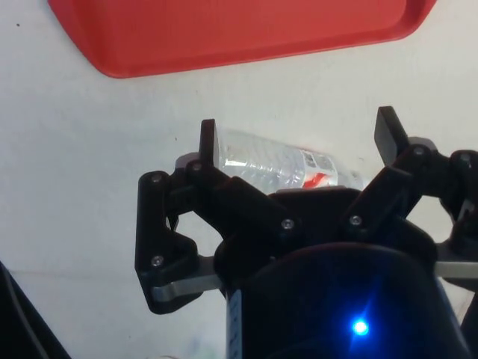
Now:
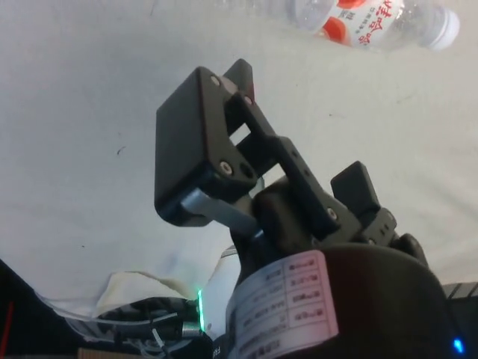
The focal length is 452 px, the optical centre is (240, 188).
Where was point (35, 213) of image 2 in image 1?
[100, 312]
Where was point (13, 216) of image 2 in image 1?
[84, 315]
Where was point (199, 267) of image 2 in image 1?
[215, 349]
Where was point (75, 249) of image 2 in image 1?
[123, 338]
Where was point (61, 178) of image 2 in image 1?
[124, 286]
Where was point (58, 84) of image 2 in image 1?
[135, 227]
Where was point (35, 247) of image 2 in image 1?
[94, 338]
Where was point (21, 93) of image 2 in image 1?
[110, 234]
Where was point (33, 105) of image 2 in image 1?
[116, 240]
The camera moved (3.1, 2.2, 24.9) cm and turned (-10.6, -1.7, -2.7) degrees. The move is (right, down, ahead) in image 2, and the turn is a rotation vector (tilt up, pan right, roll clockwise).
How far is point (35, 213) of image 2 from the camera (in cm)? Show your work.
In image 1: (100, 312)
Lens distortion: small
Without the rotation = (100, 312) rotated by (10.6, 1.7, 2.7) degrees = (115, 219)
Disparity in x = 115 − 35 = 80 px
Pixels from centre = 115 − 240 = -125 px
Depth = (focal length × move right − pixels from centre × move ahead) / disparity = (452 × 3.1 − (-125) × 24.9) / 80 = (1401.2 − (-3112.5)) / 80 = 4513.7 / 80 = 56.4 cm
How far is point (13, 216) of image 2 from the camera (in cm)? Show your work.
In image 1: (84, 315)
Lens distortion: small
Without the rotation = (84, 315) rotated by (10.6, 1.7, 2.7) degrees = (100, 221)
Disparity in x = 100 − 13 = 87 px
Pixels from centre = 100 − 240 = -140 px
Depth = (focal length × move right − pixels from centre × move ahead) / disparity = (452 × 3.1 − (-140) × 24.9) / 87 = (1401.2 − (-3486)) / 87 = 4887.2 / 87 = 56.2 cm
